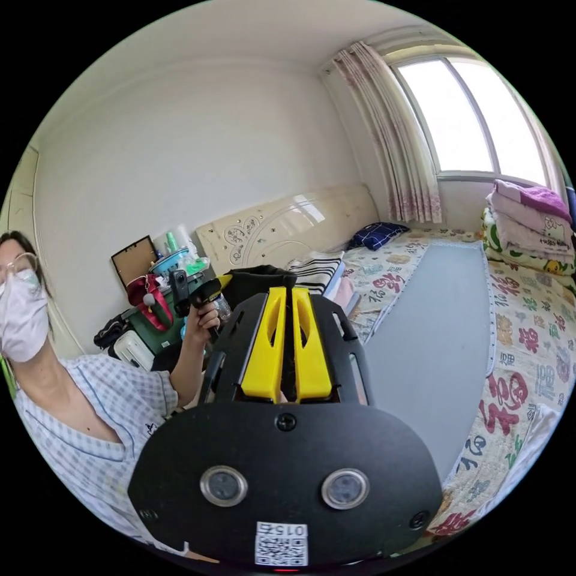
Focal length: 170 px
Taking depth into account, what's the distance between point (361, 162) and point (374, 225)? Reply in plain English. roughly 1.22 metres
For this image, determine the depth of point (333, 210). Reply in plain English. 2.19 metres.
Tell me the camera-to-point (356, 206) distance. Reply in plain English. I'd say 2.38 metres.
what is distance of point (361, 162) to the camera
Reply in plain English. Close to 2.25 metres.
